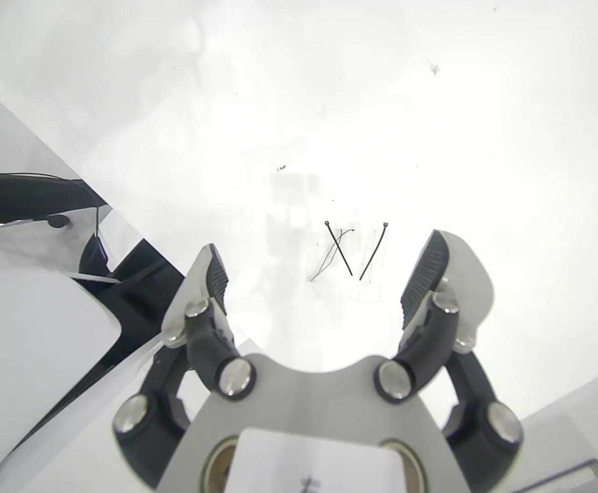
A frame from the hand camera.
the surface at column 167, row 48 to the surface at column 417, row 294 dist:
36.1 centimetres
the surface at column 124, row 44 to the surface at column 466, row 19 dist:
39.2 centimetres
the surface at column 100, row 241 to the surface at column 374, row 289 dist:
84.2 centimetres
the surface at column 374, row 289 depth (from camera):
29.2 centimetres
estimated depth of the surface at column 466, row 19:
22.7 centimetres
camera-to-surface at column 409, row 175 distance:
26.2 centimetres
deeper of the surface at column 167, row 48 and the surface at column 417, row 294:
the surface at column 167, row 48
